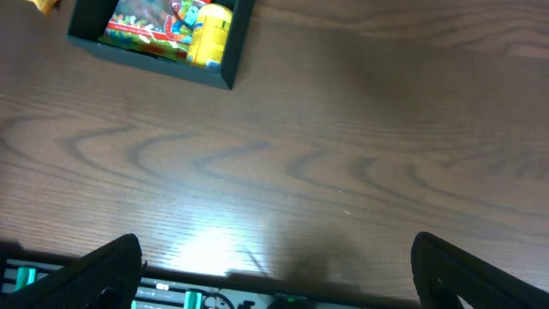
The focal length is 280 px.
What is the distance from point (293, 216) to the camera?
16.05 inches

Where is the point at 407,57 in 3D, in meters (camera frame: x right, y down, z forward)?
(0.203, -0.142, 0.413)

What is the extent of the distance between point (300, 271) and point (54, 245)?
1.195ft

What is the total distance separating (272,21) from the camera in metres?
0.41

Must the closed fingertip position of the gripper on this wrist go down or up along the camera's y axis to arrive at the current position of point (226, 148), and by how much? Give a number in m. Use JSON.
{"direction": "up", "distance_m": 0.043}

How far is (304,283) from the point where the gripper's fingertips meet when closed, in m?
0.35

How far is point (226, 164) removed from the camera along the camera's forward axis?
0.41 metres

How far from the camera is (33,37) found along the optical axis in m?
0.41

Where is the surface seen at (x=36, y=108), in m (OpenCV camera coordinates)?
(-0.351, -0.067, 0.410)

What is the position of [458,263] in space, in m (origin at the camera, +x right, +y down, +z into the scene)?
(0.049, 0.029, 0.072)

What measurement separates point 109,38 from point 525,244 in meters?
0.67

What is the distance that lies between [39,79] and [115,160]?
0.553ft

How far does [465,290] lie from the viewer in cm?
7.0

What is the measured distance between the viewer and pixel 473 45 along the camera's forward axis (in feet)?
1.36

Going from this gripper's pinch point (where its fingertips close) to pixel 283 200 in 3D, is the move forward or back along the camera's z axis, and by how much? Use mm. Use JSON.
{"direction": "forward", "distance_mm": 313}

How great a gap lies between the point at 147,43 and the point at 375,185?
1.264 feet

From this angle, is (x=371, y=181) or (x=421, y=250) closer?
(x=421, y=250)

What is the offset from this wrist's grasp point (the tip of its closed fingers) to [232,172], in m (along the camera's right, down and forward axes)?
(-0.058, -0.006, 0.314)

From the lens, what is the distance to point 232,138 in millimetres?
410

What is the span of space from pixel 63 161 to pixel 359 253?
0.46 meters

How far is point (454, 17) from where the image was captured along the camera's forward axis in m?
0.41

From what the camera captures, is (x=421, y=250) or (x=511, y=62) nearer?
(x=421, y=250)

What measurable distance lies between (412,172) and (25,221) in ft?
1.89

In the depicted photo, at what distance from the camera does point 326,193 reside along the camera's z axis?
408 millimetres
